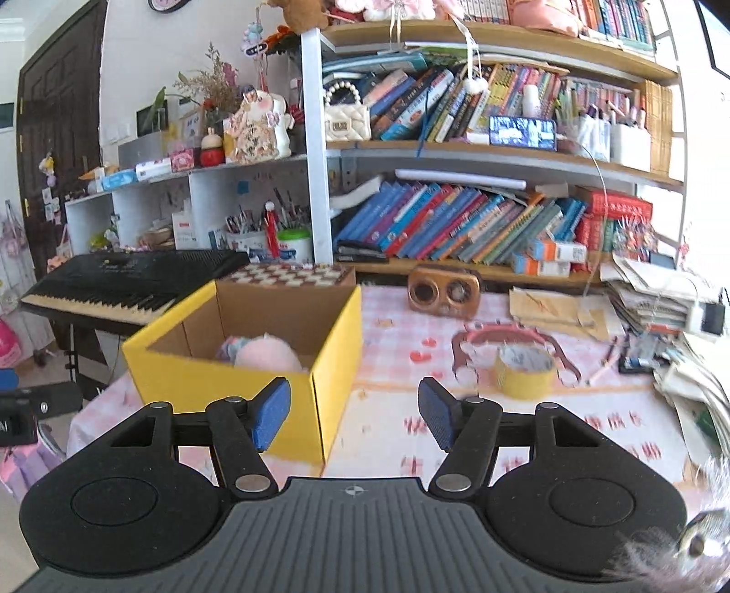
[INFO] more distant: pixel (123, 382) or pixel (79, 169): Pixel (79, 169).
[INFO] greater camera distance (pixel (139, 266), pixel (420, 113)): Pixel (139, 266).
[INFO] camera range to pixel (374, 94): 664mm.
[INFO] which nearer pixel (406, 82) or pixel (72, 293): Pixel (406, 82).
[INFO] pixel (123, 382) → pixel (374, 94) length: 757mm.
